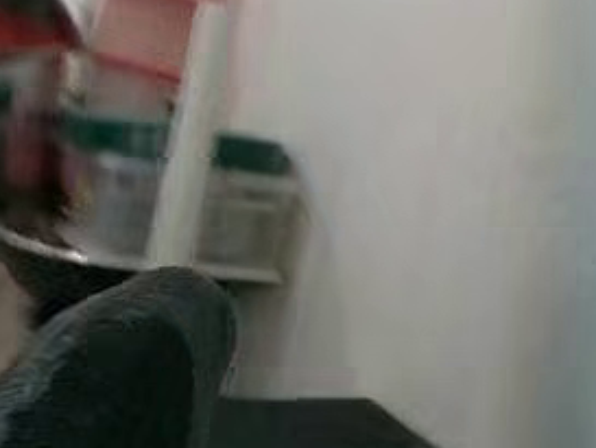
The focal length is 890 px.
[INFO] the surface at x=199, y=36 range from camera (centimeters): 76.7
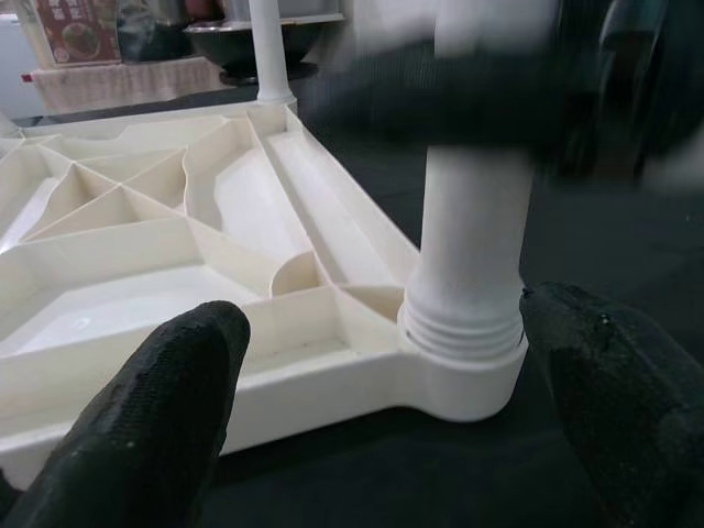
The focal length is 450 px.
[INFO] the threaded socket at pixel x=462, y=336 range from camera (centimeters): 17.3
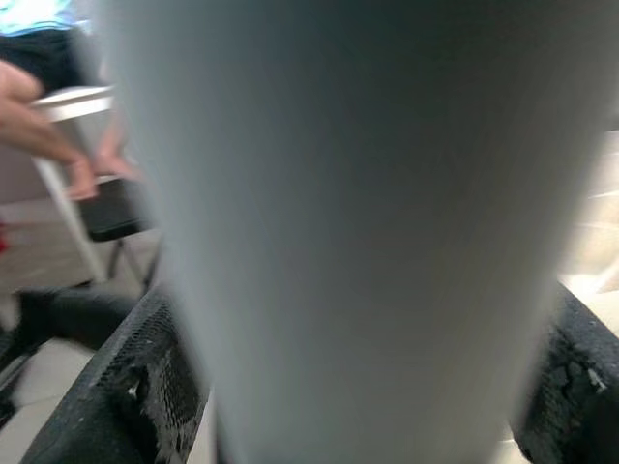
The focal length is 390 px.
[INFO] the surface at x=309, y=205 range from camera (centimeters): 4.7
